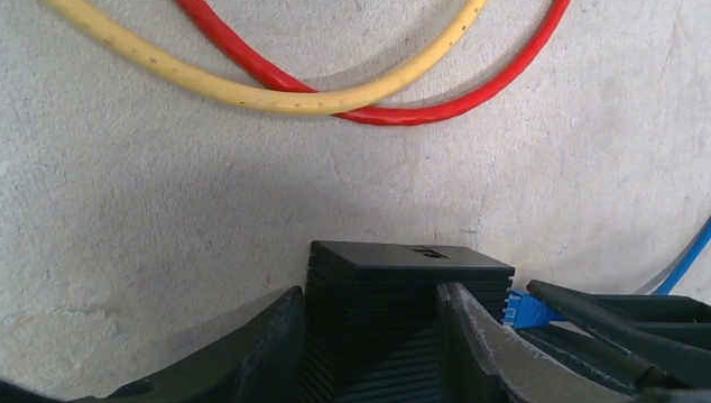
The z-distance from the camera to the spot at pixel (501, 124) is 18.6 cm.
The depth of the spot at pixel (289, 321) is 12.0 cm.
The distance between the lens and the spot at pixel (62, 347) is 12.5 cm.
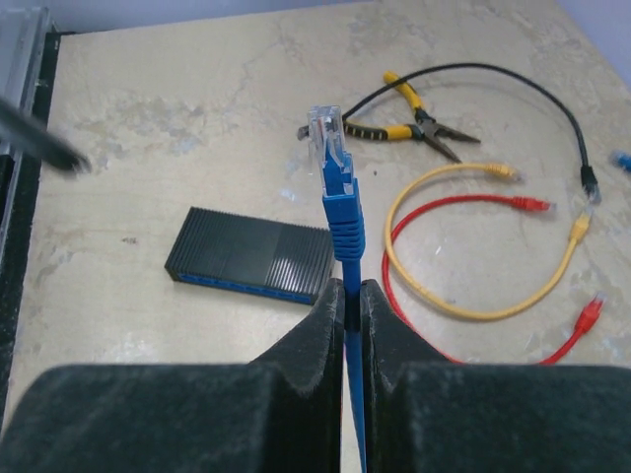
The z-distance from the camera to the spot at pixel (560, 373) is 3.2 cm.
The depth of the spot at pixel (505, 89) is 51.6 cm.
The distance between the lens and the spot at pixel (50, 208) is 45.2 cm.
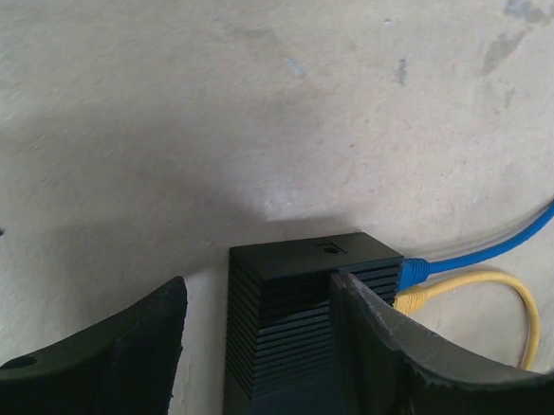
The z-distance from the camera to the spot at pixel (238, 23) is 13.5 cm.
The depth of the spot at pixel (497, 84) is 20.4 cm.
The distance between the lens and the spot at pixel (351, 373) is 12.2 cm.
